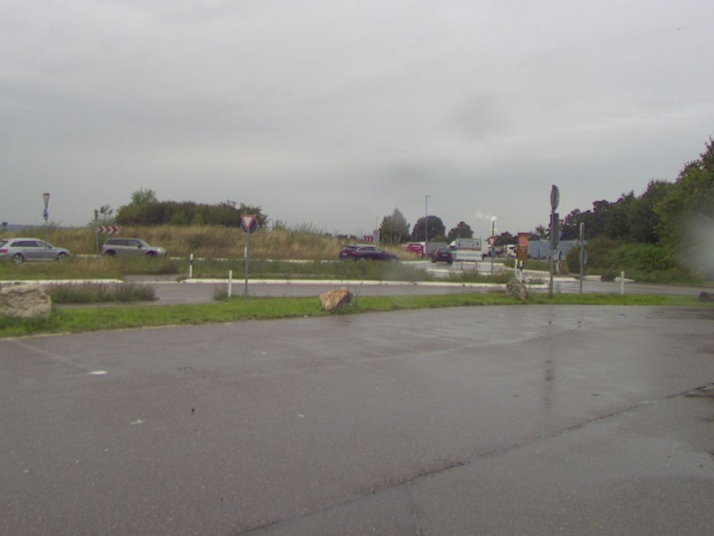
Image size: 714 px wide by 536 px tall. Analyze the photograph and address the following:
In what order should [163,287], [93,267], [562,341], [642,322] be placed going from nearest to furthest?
[562,341], [642,322], [163,287], [93,267]

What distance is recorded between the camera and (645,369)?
893cm

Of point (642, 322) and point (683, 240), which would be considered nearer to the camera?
point (642, 322)

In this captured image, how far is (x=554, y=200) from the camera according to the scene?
19.3 metres

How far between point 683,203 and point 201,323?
19.6 m

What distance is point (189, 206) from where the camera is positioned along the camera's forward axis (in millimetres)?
66541

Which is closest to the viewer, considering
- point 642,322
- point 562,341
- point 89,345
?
point 89,345

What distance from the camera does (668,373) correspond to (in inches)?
341

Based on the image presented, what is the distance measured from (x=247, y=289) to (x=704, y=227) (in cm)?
1596

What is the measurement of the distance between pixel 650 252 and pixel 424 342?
46.2 metres

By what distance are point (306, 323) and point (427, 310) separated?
3597 millimetres

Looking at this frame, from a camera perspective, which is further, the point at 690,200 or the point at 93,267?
the point at 93,267

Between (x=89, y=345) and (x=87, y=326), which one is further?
(x=87, y=326)

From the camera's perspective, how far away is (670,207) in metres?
25.2

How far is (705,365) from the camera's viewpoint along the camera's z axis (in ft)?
31.1

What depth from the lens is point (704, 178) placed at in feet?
80.4

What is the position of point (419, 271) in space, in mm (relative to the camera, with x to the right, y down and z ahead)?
(3022, 174, 36830)

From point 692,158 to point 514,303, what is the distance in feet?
42.8

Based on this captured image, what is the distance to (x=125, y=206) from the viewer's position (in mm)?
66925

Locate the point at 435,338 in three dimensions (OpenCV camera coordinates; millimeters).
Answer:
(1084, 973, 10614)

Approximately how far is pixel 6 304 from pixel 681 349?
957cm

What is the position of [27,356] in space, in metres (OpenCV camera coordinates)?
(-3.76, 0.98, 7.80)

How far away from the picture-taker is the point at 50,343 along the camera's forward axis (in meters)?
8.57
